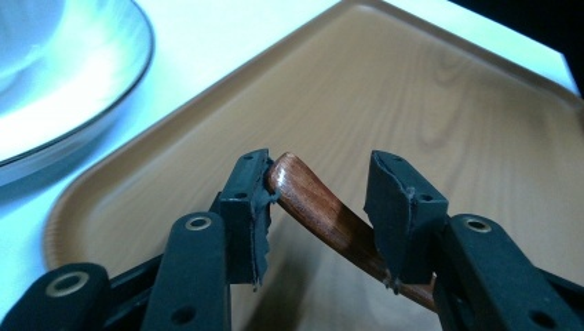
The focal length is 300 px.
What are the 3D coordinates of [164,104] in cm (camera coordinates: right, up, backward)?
(-6.9, 3.3, -16.1)

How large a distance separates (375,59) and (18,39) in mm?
234

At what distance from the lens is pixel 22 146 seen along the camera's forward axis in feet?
0.370

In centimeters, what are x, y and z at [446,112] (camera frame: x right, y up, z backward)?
(12.1, 4.2, -23.2)

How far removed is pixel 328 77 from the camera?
21.8 cm

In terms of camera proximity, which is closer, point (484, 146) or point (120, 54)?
point (120, 54)

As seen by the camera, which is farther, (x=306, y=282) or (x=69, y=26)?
(x=69, y=26)

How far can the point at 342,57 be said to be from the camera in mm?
246

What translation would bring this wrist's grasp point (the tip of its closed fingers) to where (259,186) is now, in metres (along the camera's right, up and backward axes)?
(-0.018, 0.002, 0.033)

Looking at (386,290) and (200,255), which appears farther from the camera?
(386,290)

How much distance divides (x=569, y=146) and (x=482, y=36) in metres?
0.220

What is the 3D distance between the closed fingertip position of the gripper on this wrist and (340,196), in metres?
0.038

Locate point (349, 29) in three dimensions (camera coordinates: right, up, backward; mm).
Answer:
(55, 131, -288)

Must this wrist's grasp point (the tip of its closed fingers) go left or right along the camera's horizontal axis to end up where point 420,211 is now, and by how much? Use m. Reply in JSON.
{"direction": "right", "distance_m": 0.020}

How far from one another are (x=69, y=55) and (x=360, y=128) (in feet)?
0.543

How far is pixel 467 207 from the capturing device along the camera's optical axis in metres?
0.166

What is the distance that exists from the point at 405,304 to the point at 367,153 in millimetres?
83

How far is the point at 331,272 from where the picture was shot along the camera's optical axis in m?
0.120

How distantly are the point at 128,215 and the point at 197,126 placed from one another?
0.187 feet

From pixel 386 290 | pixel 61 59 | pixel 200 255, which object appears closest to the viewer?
pixel 200 255

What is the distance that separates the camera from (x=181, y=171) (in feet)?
0.435

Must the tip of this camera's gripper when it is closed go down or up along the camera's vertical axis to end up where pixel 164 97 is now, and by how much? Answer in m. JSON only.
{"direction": "up", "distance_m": 0.045}

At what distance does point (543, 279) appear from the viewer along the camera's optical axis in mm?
52

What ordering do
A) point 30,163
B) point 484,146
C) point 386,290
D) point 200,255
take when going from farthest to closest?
point 484,146 > point 386,290 > point 30,163 > point 200,255

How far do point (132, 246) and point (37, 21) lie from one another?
0.088m

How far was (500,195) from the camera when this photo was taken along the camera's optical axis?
181 millimetres

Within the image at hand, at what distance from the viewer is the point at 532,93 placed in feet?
1.007
